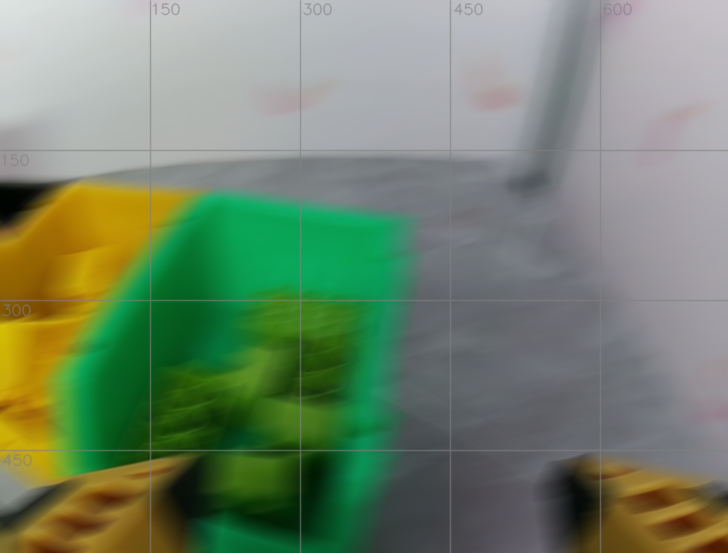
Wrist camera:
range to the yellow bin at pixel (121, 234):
24 centimetres
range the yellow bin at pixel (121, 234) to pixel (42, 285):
7 centimetres
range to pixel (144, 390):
17 centimetres
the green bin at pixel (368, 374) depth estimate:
14 centimetres
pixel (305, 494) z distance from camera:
17 centimetres
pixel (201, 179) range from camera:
40 centimetres
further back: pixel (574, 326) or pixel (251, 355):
pixel (574, 326)
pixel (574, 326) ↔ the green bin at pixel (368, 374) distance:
21 centimetres
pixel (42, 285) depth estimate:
21 centimetres
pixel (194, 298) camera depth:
22 centimetres
